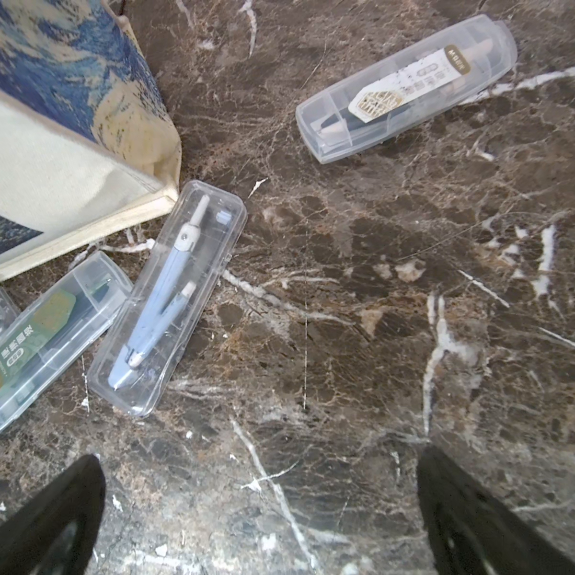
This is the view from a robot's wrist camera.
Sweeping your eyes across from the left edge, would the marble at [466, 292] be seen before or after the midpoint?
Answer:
After.
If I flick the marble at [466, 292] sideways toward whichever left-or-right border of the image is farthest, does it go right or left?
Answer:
Left.
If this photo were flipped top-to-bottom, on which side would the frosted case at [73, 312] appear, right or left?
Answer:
Left.
